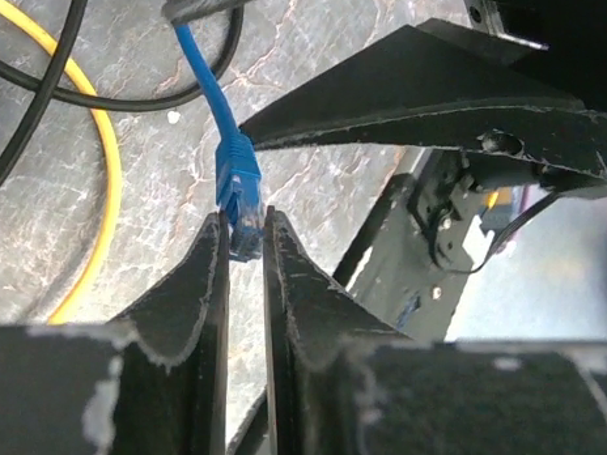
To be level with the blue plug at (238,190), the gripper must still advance 0.008 m.
